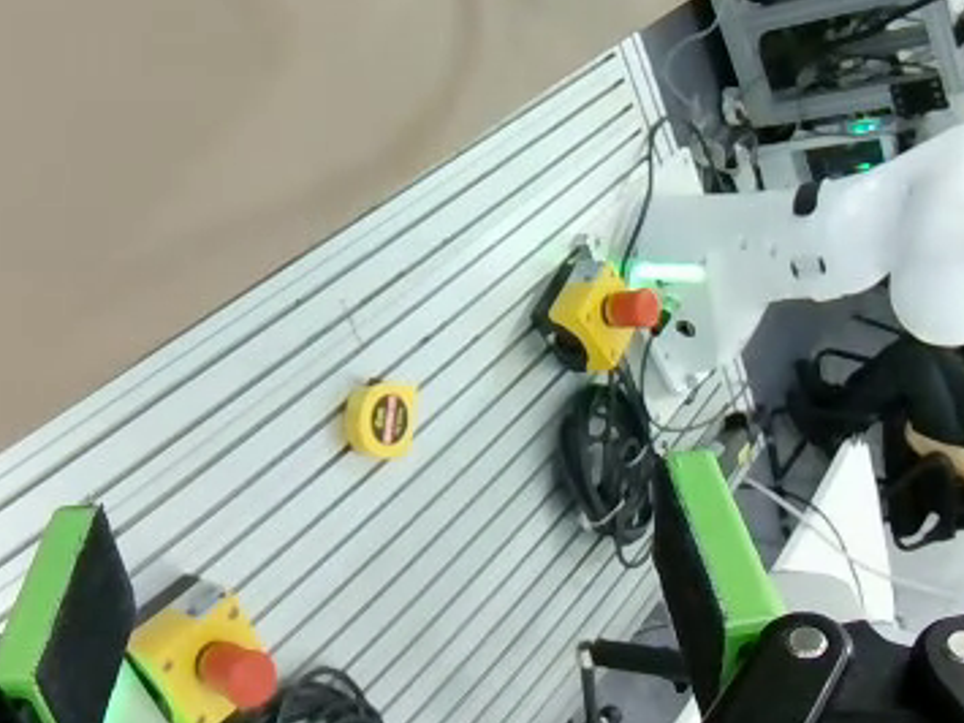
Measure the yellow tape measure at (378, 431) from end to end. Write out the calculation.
Real size ~ 6.1 cm
Endpoints: (378, 381), (378, 460)
Size in pixels = 460 - 381 = 79 px
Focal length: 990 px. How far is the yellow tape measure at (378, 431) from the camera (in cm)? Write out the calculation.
Distance from the camera = focal length * real size / size in pixels = 990 * 6.1 / 79 = 76.4 cm
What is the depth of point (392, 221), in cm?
80.2
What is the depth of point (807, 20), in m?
2.563
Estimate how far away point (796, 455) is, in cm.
294.3
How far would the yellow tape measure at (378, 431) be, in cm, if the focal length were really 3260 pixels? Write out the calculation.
Distance from the camera = focal length * real size / size in pixels = 3260 * 6.1 / 79 = 251.7 cm
